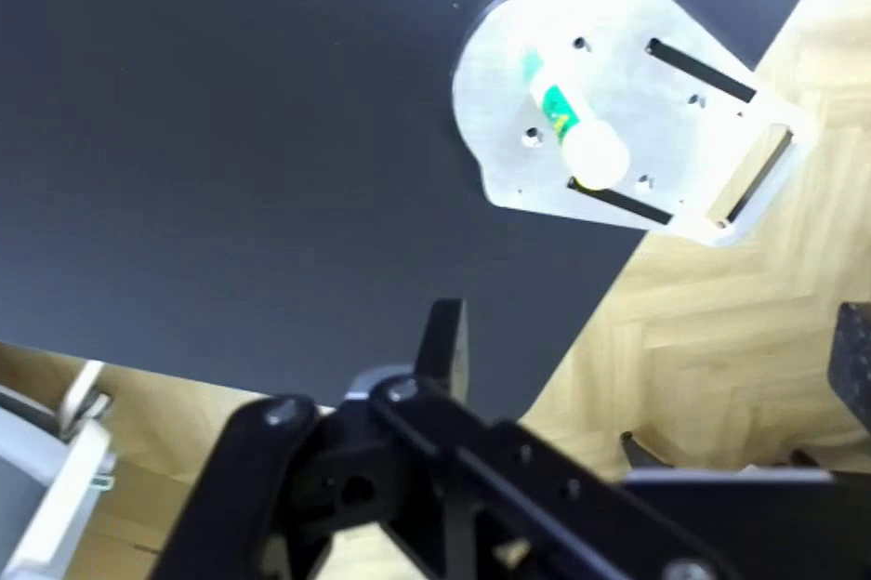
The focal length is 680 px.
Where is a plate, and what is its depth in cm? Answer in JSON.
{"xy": [639, 87], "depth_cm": 48.3}
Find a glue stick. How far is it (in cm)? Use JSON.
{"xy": [560, 110], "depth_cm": 41.8}
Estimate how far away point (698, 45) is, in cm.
47.3
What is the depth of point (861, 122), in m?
1.470
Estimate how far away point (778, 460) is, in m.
2.062
